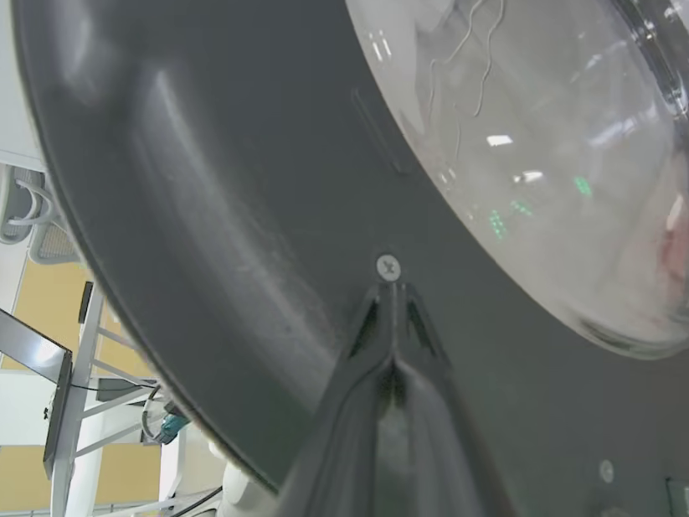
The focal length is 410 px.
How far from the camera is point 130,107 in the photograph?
12.0cm

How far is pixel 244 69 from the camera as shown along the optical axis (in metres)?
0.13

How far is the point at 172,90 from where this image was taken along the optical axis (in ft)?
0.39

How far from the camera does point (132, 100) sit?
0.395 feet

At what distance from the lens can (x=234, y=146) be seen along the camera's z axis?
0.399 feet

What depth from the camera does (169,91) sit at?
12.0 centimetres

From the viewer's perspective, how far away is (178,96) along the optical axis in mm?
120

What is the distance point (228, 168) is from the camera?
119 mm

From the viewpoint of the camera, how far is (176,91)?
0.395 feet
